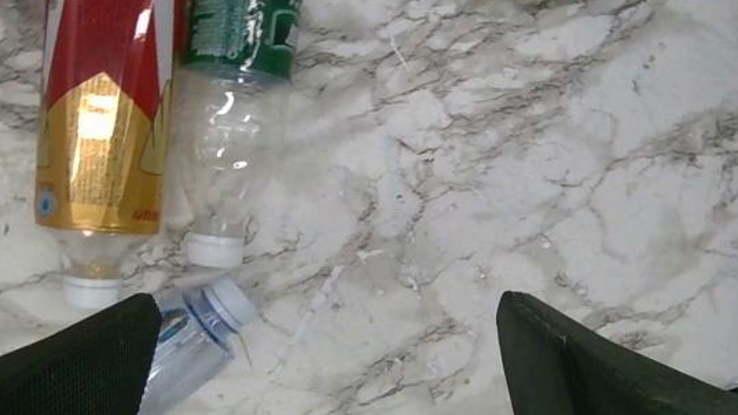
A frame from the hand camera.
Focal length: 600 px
> if the hand moves 8 centimeters straight ahead, does it still fall short of the green-labelled bottle at (234, 101)
Yes
> Robot, how far forward along the approach axis is the red-and-gold bottle at (102, 125) from your fingertips (cm)? Digits only.
14.9
> Right or left: which way to slide the gripper toward the red-and-gold bottle at (102, 125)?
left
> Could you tell me how far to the left or right the green-labelled bottle at (234, 101) is from the fingers (cm)?
6.1 to the left
